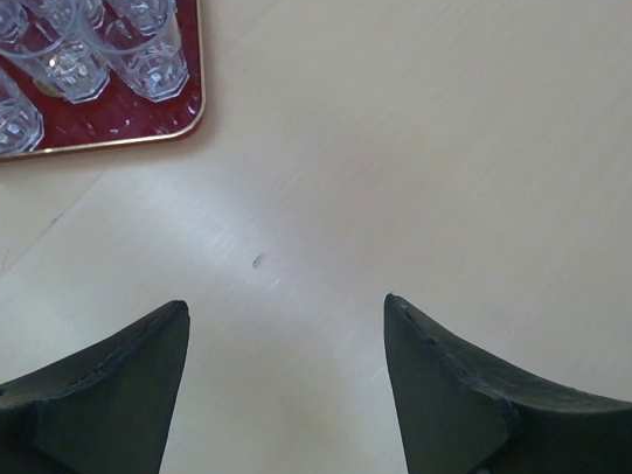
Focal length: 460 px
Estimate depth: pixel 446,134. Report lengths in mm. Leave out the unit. 357
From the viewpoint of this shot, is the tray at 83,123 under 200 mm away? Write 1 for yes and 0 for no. 0
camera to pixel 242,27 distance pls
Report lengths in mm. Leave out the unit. 385
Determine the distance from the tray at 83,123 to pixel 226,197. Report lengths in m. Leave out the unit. 0.128
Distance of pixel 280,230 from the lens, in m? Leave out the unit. 0.337
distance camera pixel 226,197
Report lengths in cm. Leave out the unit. 34.4
